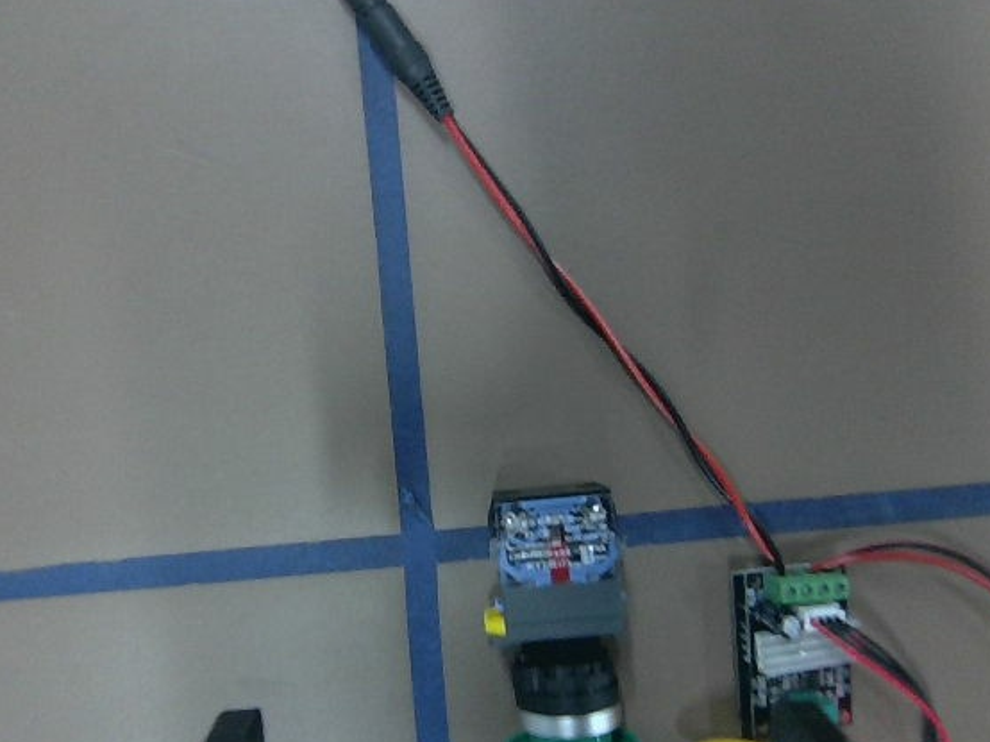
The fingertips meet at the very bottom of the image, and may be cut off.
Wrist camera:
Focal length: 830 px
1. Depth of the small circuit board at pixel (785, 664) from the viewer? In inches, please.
9.5
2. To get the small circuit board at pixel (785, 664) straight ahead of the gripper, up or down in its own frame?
down
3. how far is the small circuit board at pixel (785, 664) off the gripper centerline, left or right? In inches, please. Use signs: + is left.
-3.4
